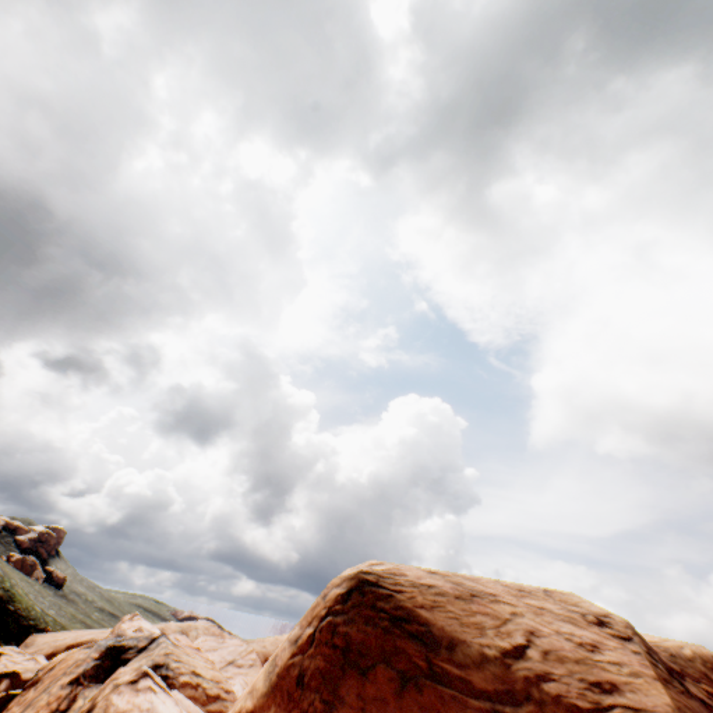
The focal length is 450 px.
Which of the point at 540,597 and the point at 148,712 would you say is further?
the point at 540,597

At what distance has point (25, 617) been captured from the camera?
3865 cm

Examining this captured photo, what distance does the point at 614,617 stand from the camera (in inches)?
546

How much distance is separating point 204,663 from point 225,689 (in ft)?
5.66

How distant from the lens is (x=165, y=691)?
451 inches

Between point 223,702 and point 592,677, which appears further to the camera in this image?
point 223,702

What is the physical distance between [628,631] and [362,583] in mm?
8014

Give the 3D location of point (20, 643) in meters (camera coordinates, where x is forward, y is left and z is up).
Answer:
(36.37, 28.33, -24.29)

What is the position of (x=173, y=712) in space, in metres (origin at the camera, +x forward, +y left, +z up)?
(10.82, 4.52, -8.78)

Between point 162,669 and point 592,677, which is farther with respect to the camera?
point 162,669

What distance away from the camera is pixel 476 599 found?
12003 mm

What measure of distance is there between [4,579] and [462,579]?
4641 cm

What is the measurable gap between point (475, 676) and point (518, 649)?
1.56 meters

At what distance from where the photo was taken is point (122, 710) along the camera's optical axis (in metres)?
10.8

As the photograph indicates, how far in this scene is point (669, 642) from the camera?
709 inches

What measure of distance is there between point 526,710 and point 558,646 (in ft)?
7.66

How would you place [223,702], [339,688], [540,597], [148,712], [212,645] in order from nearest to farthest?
[339,688] < [148,712] < [540,597] < [223,702] < [212,645]

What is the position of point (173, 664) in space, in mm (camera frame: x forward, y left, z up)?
(18376, 7688, -12946)

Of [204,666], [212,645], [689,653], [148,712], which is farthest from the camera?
[212,645]

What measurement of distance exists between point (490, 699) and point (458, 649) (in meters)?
1.06

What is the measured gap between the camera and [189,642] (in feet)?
70.2

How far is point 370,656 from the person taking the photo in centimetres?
979

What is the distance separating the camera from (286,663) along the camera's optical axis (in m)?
10.8
